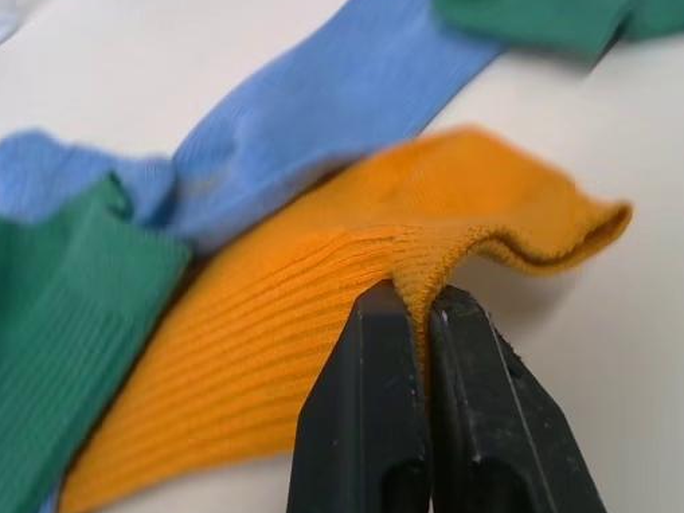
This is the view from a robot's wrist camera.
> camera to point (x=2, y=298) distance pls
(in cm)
Point (x=2, y=298) sits about 14.6 centimetres away.
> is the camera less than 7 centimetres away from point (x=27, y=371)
no
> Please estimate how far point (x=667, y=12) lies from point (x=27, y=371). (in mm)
Roughly 227 millimetres in a straight line.
